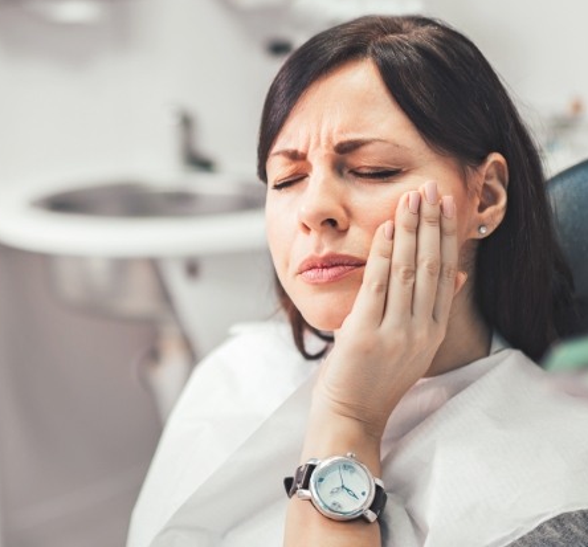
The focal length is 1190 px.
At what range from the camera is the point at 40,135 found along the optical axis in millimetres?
2433

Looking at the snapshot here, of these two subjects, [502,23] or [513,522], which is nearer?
[513,522]

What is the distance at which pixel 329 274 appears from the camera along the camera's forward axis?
1.13 meters

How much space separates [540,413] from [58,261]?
1.22 m

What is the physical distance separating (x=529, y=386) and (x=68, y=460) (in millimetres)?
1703

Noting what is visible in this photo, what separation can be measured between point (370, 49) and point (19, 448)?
1.67 meters

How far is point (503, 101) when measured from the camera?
1.20 meters

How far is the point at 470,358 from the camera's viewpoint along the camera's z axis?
48.6 inches

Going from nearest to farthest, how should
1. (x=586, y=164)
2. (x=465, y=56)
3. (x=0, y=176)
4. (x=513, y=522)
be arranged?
(x=513, y=522) < (x=465, y=56) < (x=586, y=164) < (x=0, y=176)

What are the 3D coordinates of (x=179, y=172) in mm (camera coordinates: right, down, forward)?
(-239, -209, 2488)

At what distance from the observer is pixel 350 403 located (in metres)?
1.09

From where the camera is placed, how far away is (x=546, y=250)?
48.9 inches

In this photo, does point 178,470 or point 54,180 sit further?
point 54,180

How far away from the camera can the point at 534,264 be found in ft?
4.04

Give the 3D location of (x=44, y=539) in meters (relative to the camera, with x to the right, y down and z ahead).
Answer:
(-0.56, 0.60, 2.65)

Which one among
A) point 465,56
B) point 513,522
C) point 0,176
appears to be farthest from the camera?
point 0,176

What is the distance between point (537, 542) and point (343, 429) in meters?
0.20

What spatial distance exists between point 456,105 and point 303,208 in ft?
0.58

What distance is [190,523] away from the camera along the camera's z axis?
121cm

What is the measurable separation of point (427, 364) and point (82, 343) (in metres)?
1.64

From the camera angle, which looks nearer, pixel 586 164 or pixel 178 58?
pixel 586 164

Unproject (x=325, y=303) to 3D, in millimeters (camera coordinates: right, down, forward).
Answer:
(30, 29, 1143)

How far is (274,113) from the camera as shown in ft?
4.07
